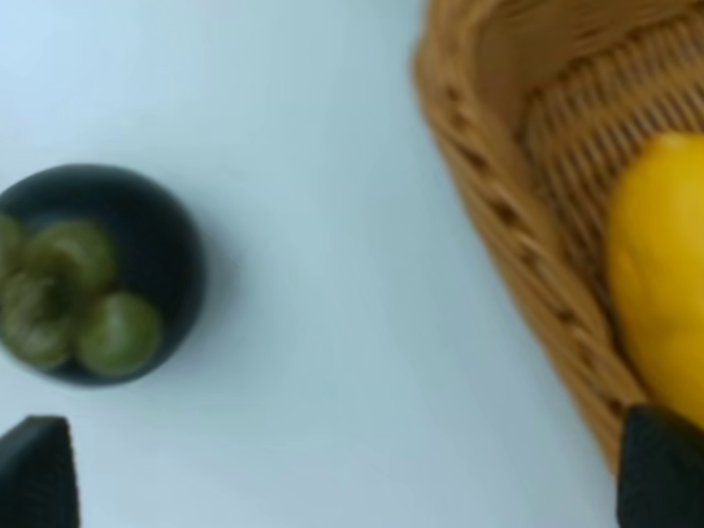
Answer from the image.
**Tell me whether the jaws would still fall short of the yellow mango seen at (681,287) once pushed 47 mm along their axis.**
yes

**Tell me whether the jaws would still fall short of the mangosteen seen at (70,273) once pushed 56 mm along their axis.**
yes

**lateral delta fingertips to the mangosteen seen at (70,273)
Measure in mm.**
left 69

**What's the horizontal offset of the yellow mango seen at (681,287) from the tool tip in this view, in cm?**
right 9.2

